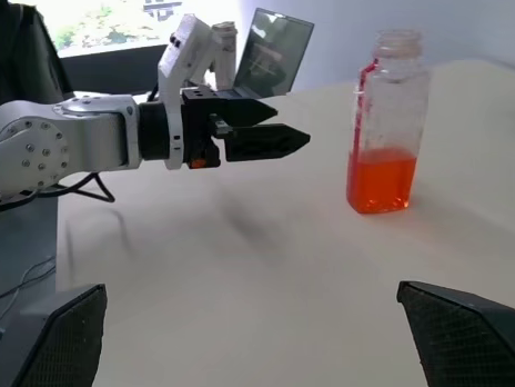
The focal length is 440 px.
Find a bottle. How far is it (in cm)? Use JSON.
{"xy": [394, 83], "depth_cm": 32.9}
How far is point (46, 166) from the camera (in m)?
0.33
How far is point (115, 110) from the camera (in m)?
0.34
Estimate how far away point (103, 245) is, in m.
0.41
